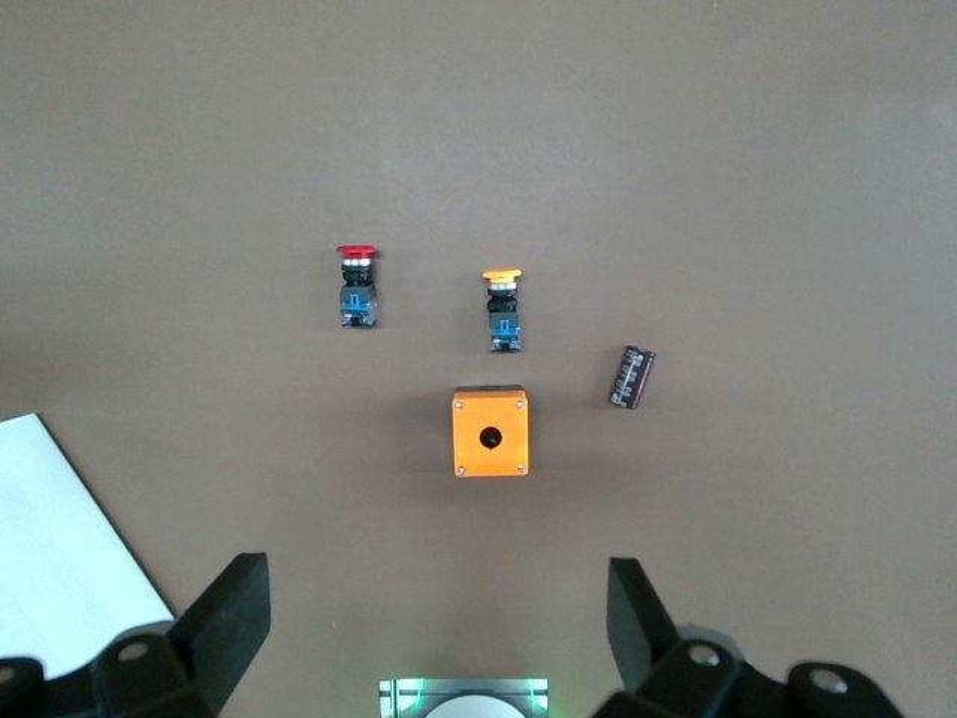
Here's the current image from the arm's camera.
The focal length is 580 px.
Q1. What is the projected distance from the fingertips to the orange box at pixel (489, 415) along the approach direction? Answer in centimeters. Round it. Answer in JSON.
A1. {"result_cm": 39}

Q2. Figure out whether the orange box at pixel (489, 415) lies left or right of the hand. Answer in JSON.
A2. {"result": "right"}

